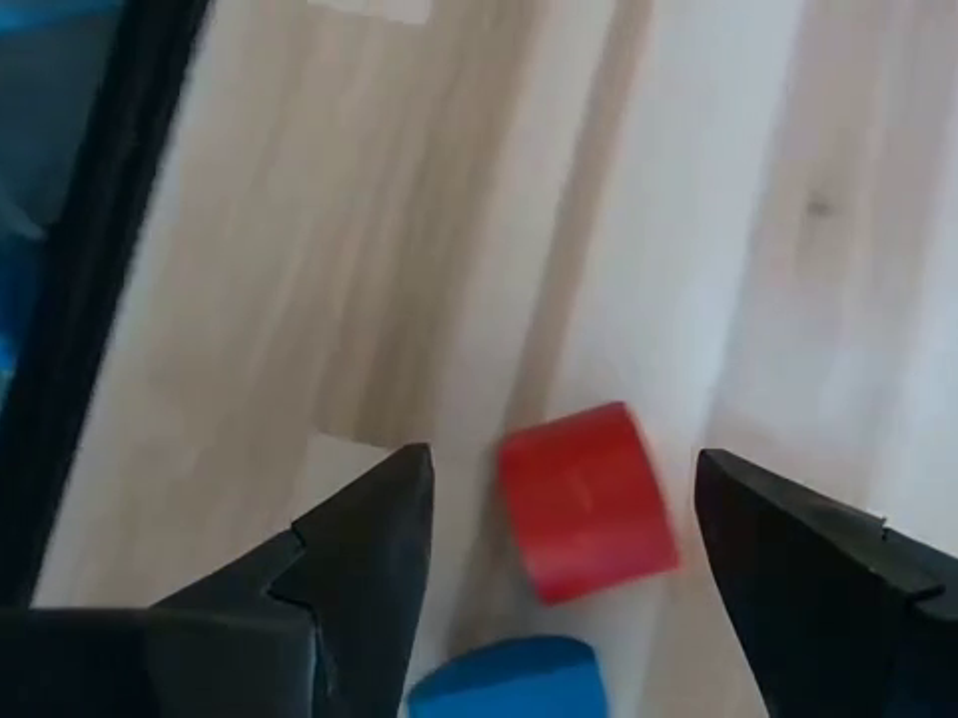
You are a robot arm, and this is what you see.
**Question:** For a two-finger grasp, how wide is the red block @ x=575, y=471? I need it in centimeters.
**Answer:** 2.9 cm

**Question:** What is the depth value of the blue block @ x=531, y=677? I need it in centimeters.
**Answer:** 12.4 cm

